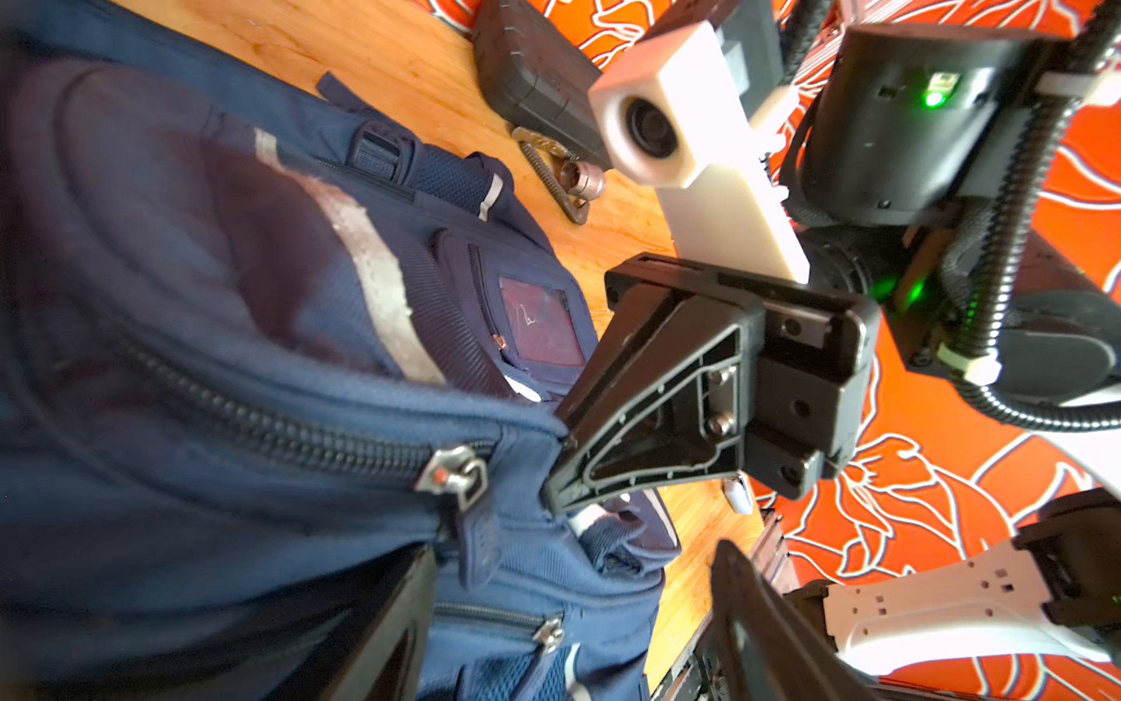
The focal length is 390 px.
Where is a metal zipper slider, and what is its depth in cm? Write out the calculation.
Location: (451, 476)
Edges: (428, 461), (486, 490)
Apparent size = √((486 − 428)² + (490 − 461)²) = 65 px
Physical size ≈ 1.6 cm
Distance = focal length × physical size ÷ apparent size = 390 × 1.6 ÷ 65 = 9.6 cm
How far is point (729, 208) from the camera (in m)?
0.130
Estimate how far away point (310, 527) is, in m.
0.081
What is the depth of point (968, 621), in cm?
31.7
